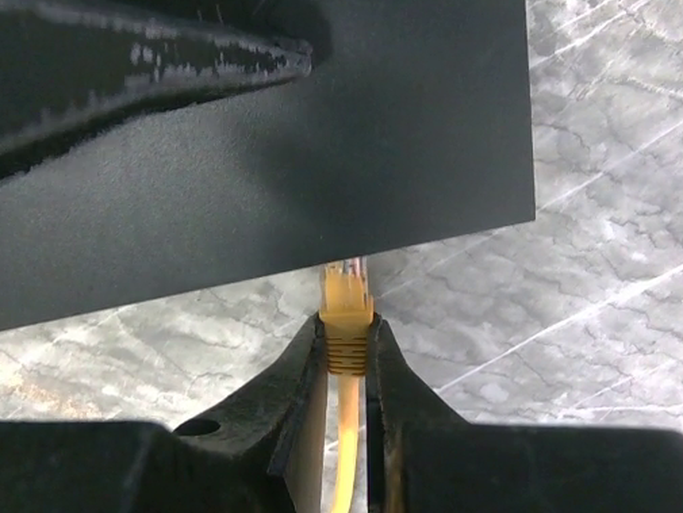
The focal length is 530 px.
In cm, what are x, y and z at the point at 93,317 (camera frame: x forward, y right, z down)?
(15.1, -6.9, 1.7)

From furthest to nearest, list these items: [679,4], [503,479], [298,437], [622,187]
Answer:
[622,187]
[679,4]
[298,437]
[503,479]

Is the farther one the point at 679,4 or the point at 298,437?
the point at 679,4

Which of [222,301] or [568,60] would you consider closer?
[568,60]

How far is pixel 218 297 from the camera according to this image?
0.487 feet

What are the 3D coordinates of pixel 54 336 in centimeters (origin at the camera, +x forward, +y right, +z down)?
(15.4, -8.2, 2.3)

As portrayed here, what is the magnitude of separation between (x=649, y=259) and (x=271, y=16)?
0.120 metres

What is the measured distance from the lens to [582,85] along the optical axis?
12.4 centimetres

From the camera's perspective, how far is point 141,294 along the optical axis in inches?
5.48

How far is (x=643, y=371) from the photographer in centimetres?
16.7

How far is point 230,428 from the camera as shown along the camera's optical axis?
7.5 cm

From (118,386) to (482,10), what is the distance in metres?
0.143

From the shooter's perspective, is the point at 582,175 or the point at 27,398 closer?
the point at 582,175

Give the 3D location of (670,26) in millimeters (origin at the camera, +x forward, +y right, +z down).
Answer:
(118, 75, -53)

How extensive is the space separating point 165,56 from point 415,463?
5.0 cm

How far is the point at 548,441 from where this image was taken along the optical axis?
0.032m

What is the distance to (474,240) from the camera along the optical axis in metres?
0.143

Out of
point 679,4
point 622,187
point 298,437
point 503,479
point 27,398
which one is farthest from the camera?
point 27,398

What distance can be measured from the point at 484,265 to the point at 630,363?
0.064 meters

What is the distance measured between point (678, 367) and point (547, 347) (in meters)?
0.047

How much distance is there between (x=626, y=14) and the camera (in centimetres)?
11.6

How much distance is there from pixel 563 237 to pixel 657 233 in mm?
27

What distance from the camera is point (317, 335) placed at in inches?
4.99
